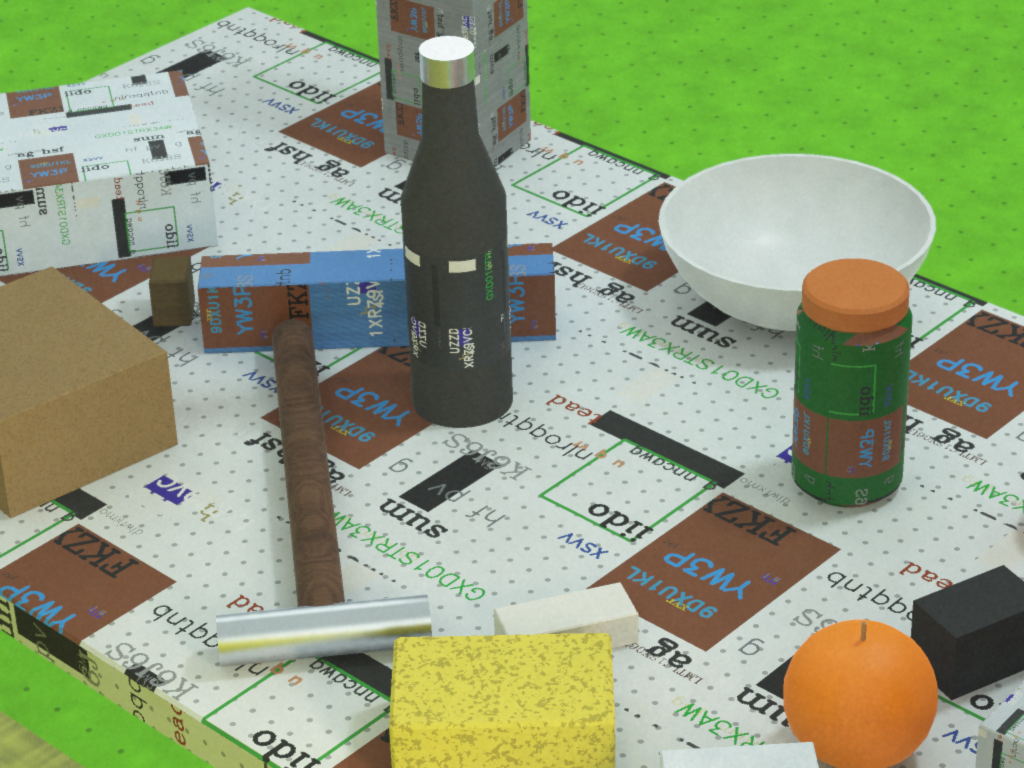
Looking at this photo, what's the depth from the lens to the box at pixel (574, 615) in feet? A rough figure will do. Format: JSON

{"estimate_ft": 5}

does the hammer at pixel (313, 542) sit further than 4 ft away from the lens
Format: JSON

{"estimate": true}

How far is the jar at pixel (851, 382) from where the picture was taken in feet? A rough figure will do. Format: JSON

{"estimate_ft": 5}

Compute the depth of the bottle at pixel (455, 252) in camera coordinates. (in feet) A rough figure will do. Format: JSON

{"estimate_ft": 5}

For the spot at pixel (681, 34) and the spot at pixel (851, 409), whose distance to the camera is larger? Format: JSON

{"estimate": "spot at pixel (681, 34)"}

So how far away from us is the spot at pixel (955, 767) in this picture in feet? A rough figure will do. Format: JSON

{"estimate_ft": 4}

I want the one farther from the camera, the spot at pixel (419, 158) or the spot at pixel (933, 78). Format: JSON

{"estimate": "spot at pixel (933, 78)"}

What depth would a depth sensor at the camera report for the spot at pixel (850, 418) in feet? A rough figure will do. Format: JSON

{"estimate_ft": 5}

